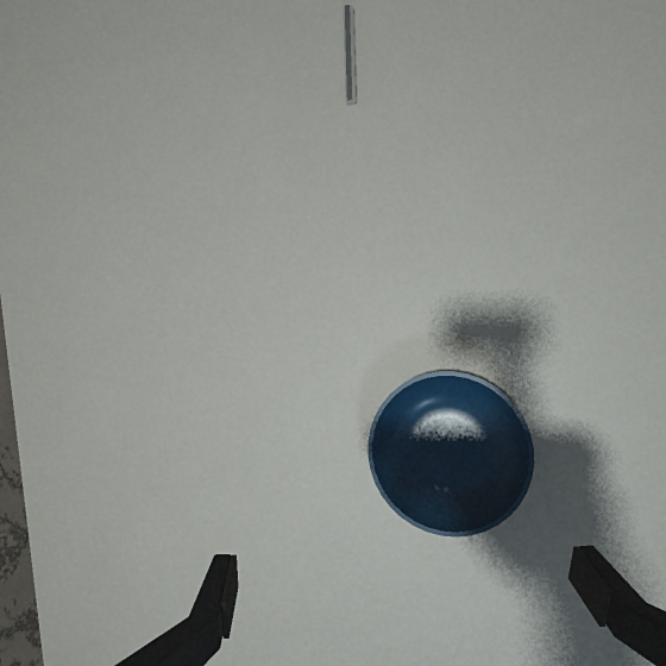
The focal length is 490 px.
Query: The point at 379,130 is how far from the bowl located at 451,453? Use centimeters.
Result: about 25.2 cm
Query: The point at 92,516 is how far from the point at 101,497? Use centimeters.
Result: about 1.8 cm
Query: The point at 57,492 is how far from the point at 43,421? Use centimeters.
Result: about 6.4 cm
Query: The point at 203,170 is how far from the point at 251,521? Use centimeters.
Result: about 29.3 cm
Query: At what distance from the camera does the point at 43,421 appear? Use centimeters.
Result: about 43.8 cm
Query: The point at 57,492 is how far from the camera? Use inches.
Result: about 16.7 in
